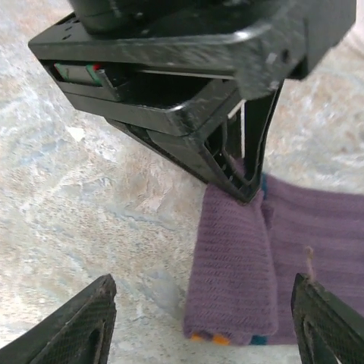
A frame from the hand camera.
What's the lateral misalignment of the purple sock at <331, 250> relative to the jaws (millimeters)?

right 77 mm

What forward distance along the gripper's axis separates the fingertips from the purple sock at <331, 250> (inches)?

2.8 in

